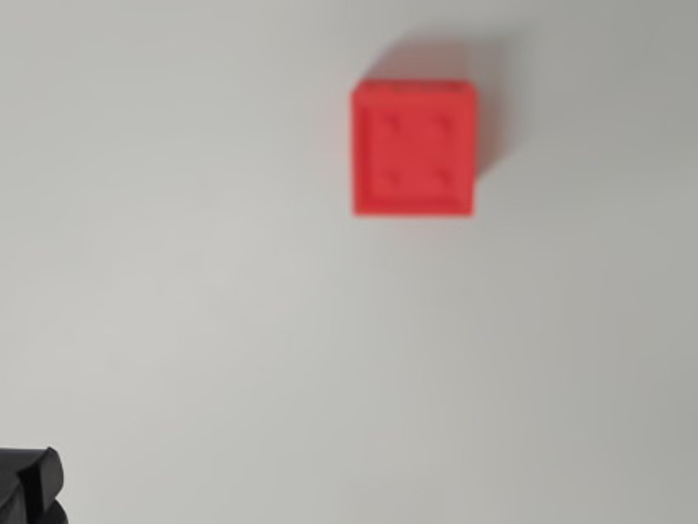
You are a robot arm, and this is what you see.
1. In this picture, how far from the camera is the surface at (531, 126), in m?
Close to 0.395 m.
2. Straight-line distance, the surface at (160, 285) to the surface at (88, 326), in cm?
Just about 4.6 cm.
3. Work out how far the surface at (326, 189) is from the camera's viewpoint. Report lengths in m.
The depth is 0.413 m.
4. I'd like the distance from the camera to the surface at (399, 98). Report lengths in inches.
Estimated at 13.8 in.
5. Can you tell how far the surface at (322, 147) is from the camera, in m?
It's about 0.407 m away.
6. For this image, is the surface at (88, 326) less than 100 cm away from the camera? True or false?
True
